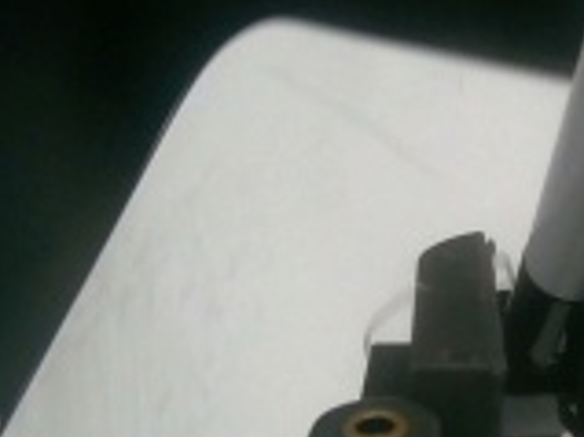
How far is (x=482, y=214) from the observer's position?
0.517 ft

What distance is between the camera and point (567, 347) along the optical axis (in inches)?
3.65

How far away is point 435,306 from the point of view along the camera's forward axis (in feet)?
0.285

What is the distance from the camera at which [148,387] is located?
0.214 m

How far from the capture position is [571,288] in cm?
8.5

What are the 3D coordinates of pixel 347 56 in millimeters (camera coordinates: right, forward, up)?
(15, 212, 42)

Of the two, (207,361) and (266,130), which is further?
(266,130)

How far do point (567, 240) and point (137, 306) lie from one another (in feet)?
0.559

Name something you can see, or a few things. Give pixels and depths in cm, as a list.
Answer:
- board (244, 273): 20.5 cm

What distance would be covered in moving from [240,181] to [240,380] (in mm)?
57

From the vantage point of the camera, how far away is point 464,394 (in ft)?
0.245

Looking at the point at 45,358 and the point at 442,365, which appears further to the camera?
the point at 45,358

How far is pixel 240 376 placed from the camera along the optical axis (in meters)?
0.191

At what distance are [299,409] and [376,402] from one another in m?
0.102

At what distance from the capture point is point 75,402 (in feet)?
0.774

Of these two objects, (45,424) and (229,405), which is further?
(45,424)

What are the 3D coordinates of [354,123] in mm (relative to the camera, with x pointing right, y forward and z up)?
(16, 198, 23)

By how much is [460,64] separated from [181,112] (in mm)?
105
